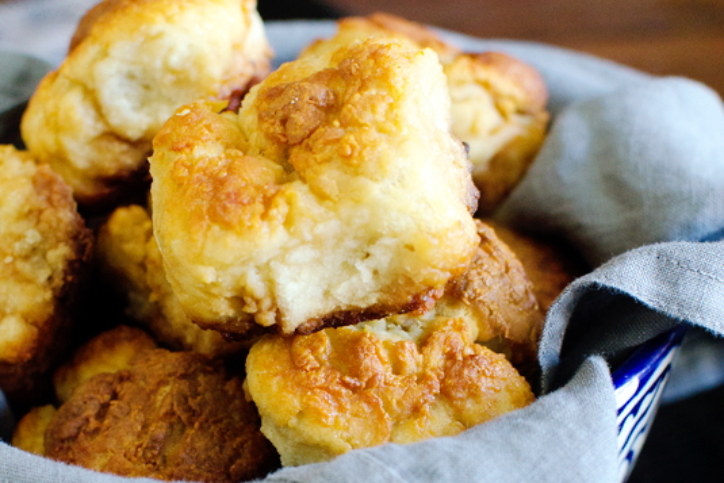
> Width of the golden brown biscuit at (315, 195) please.
[1] 12.3 centimetres
[2] 6.5 centimetres
[3] 23.3 centimetres
[4] 44.2 centimetres
[2]
> What's the depth of the golden brown biscuit at (315, 195) in this frame?
[1] 3.7 centimetres
[2] 15.4 centimetres
[3] 7.6 centimetres
[4] 31.3 centimetres
[4]
